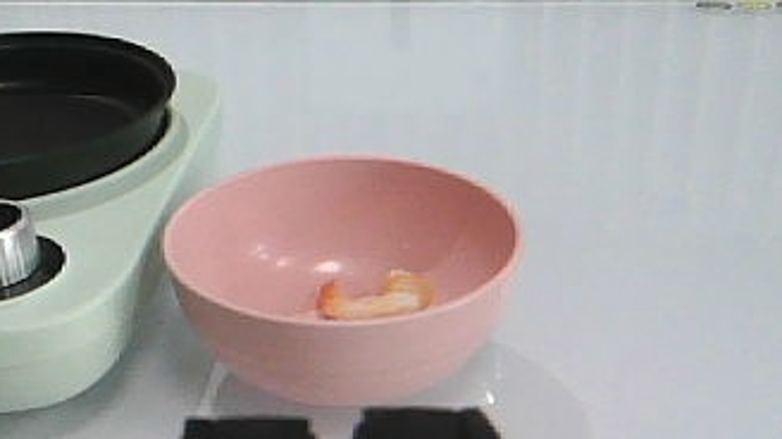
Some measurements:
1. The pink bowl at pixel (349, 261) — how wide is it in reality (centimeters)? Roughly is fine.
about 11 cm
